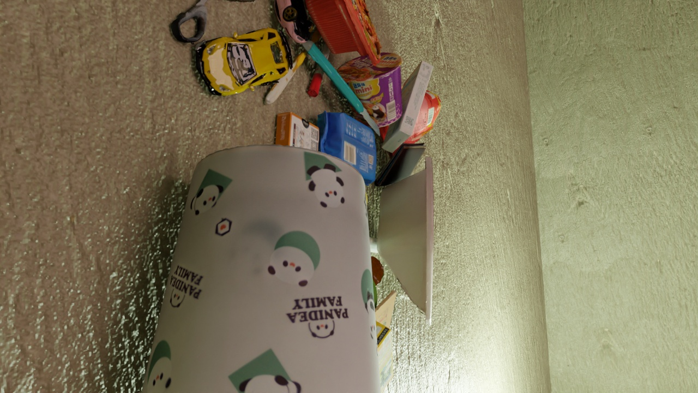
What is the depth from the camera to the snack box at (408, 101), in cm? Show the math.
Edges: (424, 61), (391, 152)
True size parallel to the image plane ~ 17.8 cm
Apparent size = sqrt((424 - 391)**2 + (152 - 61)**2) = 97 px
Focal length ~ 500 px
Depth = focal length * true size / apparent size = 500 * 17.8 / 97 = 91.8 cm
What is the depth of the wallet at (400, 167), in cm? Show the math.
Edges: (375, 185), (424, 143)
True size parallel to the image plane ~ 12.5 cm
Apparent size = sqrt((424 - 375)**2 + (185 - 143)**2) = 65 px
Depth = focal length * true size / apparent size = 500 * 12.5 / 65 = 96.2 cm
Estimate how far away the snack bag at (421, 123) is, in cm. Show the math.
Edges: (382, 138), (437, 94)
True size parallel to the image plane ~ 14.2 cm
Apparent size = sqrt((437 - 382)**2 + (138 - 94)**2) = 70 px
Depth = focal length * true size / apparent size = 500 * 14.2 / 70 = 101.4 cm
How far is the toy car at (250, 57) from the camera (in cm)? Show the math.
Edges: (198, 72), (290, 50)
True size parallel to the image plane ~ 11.6 cm
Apparent size = sqrt((290 - 198)**2 + (72 - 50)**2) = 95 px
Depth = focal length * true size / apparent size = 500 * 11.6 / 95 = 61.1 cm
